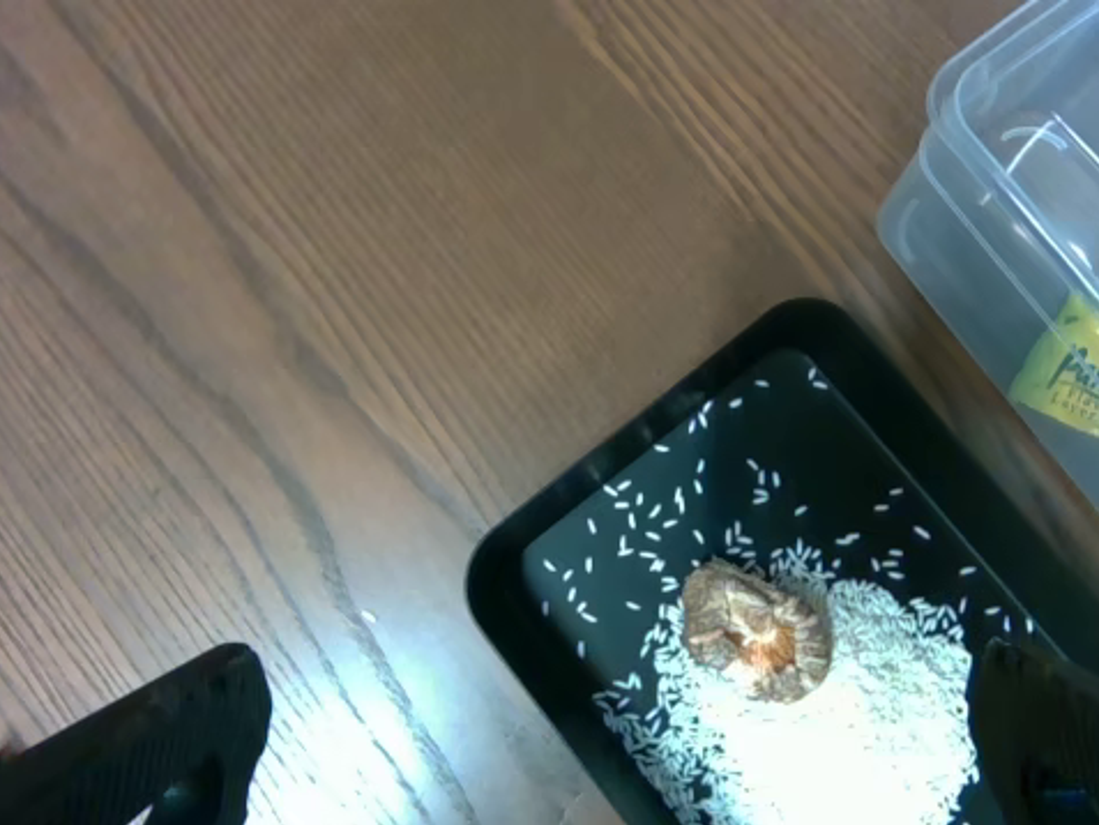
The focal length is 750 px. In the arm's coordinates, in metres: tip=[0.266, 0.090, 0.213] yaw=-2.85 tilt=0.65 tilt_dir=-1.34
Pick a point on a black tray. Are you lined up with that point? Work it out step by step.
Black tray: pixel (837, 427)
Where the gripper would land, going straight down: (592, 596)
Error right in the picture: about 0.106 m
Error up in the picture: about 0.072 m
Picture right, in the arm's axes = (cos(yaw), sin(yaw)) = (cos(-2.85), sin(-2.85)) = (-0.958, -0.287)
Picture up, in the arm's axes = (-sin(yaw), cos(yaw)) = (0.287, -0.958)
Move = error right * picture right + error up * picture up = 0.106 * (-0.958, -0.287) + 0.072 * (0.287, -0.958) = (-0.081, -0.099) m
Goal = tip + move = (0.266, 0.090) + (-0.081, -0.099) = (0.185, -0.009) m
Distance to move = sqrt((-0.081)^2 + (-0.099)^2) = 0.128 m
Lined up (within 0.02 m)? 0.128 >= 0.02, so no
